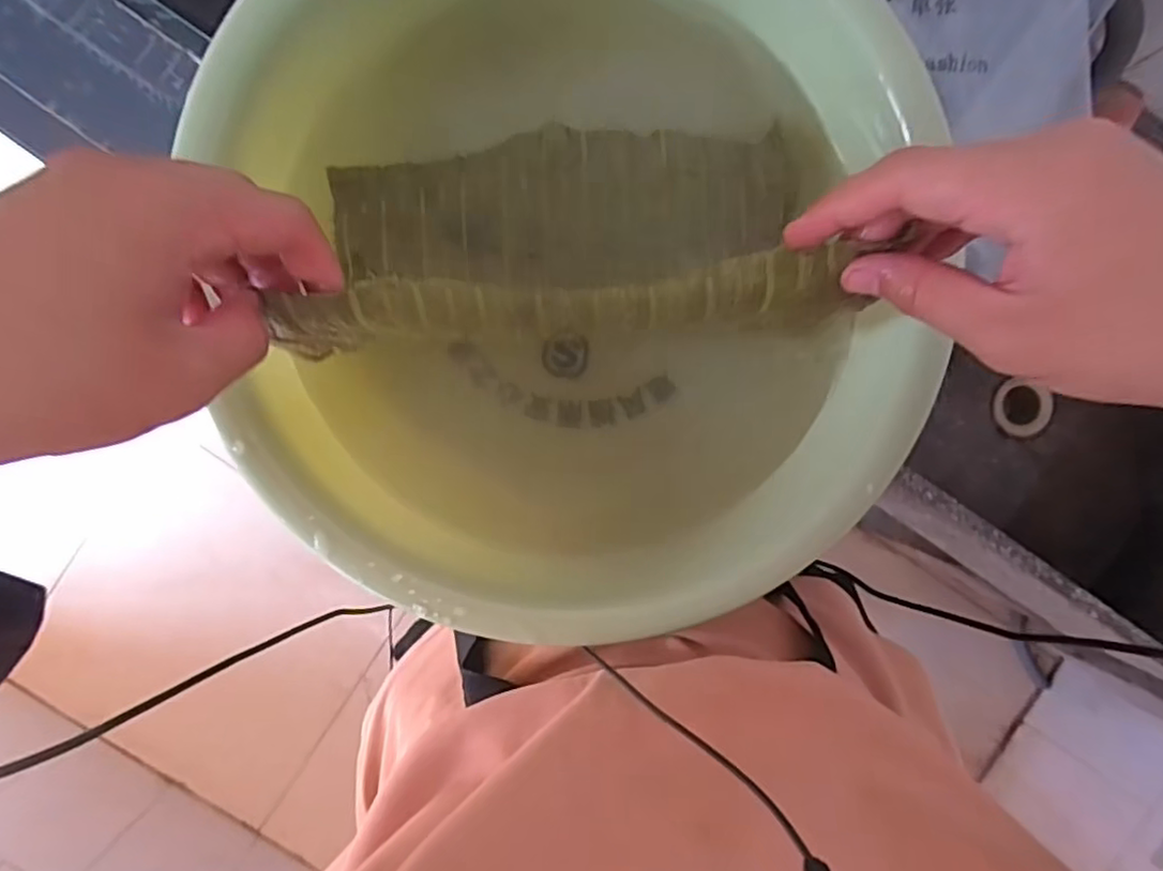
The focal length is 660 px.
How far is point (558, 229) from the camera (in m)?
0.24
